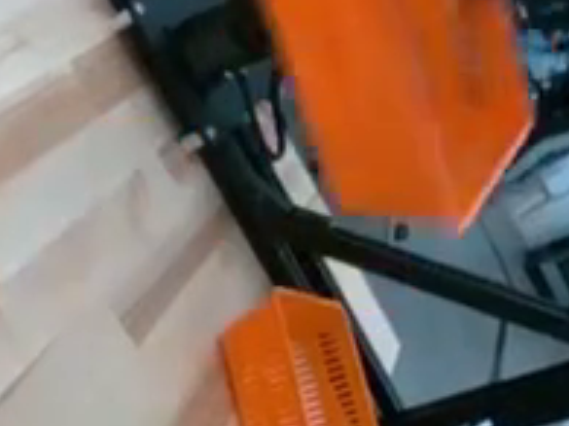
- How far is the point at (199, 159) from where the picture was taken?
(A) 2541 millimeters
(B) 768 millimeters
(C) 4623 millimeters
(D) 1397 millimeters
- B
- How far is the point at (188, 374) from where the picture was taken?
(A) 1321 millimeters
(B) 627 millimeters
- B
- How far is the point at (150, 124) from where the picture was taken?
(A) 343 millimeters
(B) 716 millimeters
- B
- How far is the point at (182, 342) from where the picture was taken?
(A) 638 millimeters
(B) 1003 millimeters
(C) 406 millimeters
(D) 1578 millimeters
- A
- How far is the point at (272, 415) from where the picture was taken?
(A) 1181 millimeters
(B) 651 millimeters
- B
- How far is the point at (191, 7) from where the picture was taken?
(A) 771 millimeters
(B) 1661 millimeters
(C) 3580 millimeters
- A
